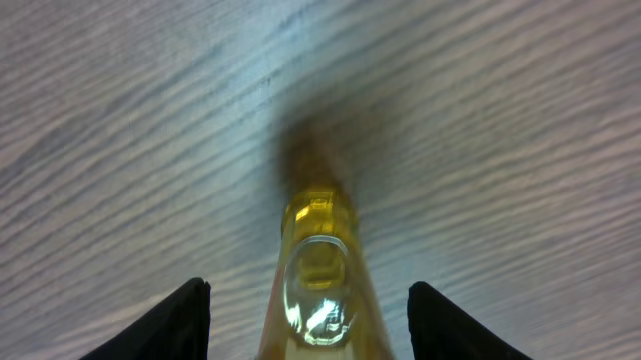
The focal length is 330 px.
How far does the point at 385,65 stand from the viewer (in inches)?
6.96

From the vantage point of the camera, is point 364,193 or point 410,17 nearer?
point 410,17

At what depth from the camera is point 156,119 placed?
0.184m

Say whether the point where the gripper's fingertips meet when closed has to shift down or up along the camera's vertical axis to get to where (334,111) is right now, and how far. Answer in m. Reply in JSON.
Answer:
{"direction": "up", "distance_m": 0.073}

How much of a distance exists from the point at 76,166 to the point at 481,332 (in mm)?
220

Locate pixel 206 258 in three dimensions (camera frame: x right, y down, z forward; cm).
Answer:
(-7.1, 5.1, 20.8)

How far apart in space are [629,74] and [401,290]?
7.11 inches

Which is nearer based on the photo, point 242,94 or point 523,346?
point 242,94

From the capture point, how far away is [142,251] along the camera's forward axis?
8.12 inches

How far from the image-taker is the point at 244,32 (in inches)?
6.78

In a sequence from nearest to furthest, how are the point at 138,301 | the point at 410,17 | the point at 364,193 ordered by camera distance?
the point at 410,17
the point at 364,193
the point at 138,301

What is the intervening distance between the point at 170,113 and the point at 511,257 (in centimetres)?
22.8

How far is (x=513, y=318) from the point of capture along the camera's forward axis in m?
0.222

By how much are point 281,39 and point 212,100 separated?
5.1cm

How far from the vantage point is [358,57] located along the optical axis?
176 mm

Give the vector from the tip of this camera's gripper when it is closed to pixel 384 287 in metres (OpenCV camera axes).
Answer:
(0.044, 0.037, 0.119)

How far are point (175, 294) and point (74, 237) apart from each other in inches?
6.80

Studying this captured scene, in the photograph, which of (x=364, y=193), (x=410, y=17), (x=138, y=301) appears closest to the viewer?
(x=410, y=17)

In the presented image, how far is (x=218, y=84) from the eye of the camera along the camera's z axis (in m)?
0.179

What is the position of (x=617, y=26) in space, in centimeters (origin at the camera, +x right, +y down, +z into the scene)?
(16.0, -8.1, 17.2)

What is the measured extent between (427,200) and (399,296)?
0.069 meters

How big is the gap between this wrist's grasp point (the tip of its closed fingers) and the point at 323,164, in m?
0.106

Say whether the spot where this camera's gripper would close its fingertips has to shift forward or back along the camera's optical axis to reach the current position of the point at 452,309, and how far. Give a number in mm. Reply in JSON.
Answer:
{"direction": "back", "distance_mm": 21}

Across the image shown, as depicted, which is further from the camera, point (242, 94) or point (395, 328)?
point (395, 328)

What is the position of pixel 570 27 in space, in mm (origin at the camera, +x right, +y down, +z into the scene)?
(135, -81, 172)

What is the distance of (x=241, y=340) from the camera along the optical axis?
0.225 meters

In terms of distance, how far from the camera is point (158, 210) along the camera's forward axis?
0.652ft
